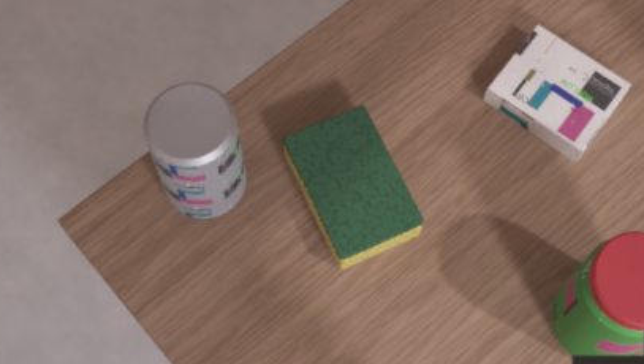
<question>Where along the depth axis is the can at column 196, row 149, counting from the camera in cm?</question>
<answer>73.9 centimeters</answer>
<question>What's the camera depth reading for the sponge at column 352, row 187 in cm?</question>
<answer>82.6 centimeters</answer>
<question>The surface at column 515, row 176 or the jar at column 621, row 296: which one is nearer the camera?</question>
<answer>the jar at column 621, row 296</answer>
<question>Does the gap between the lens and the box at column 556, row 92 exceed 40 centimeters?</question>
<answer>yes</answer>
<question>The surface at column 548, row 114 — depth in cm?</question>
<answer>85.5 centimeters</answer>
<question>Work out how far the surface at column 8, row 331 is from the camera's viewpoint. (Unit: cm)</question>
<answer>174.2 centimeters</answer>
<question>Camera-to-surface at column 554, row 293 range in cm?</question>
<answer>83.0 centimeters</answer>
